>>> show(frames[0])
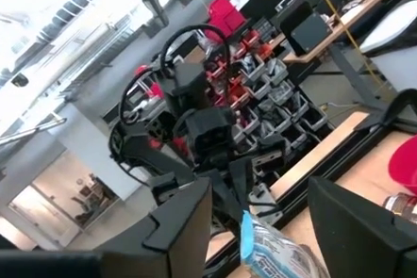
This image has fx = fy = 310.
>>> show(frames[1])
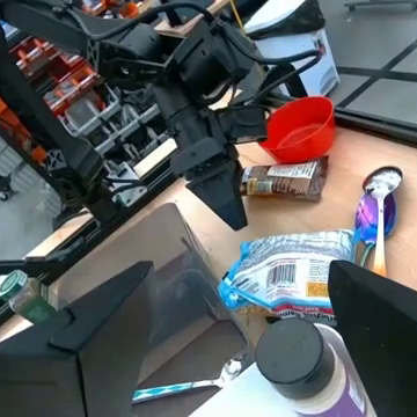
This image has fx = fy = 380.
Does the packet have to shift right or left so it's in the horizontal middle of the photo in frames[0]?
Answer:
left
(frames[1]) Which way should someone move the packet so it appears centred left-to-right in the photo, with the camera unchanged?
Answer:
left
